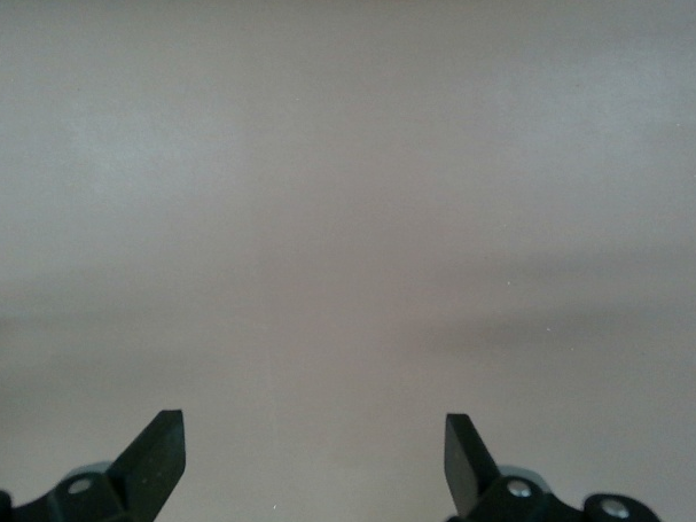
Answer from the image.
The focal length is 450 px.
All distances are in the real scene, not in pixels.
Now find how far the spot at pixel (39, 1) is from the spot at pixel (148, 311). about 36.9 centimetres
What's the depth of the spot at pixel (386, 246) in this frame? about 53.5 centimetres
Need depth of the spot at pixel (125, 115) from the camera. about 51.0 centimetres
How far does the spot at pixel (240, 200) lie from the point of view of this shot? about 52.6 centimetres
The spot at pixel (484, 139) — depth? about 51.6 centimetres
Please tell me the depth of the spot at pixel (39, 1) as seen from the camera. about 49.1 centimetres
